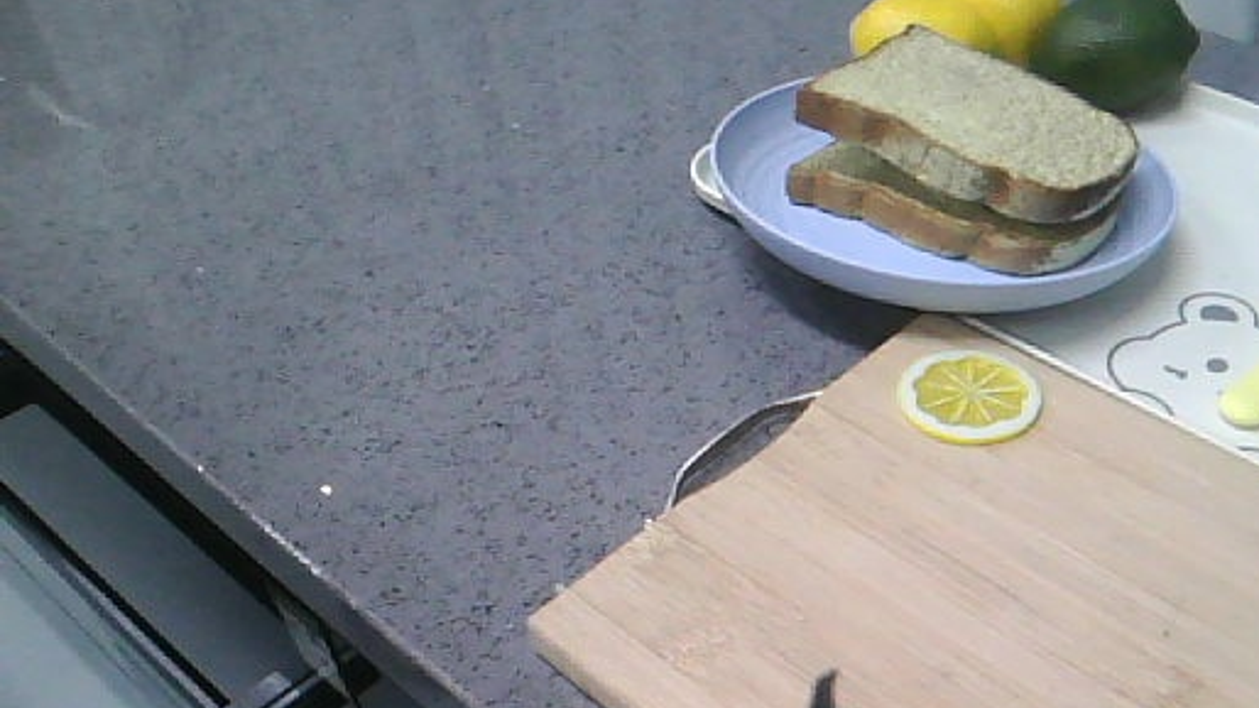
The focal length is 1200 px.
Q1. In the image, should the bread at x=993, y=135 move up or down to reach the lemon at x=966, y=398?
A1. Down.

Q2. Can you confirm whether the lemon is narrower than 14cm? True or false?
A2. True.

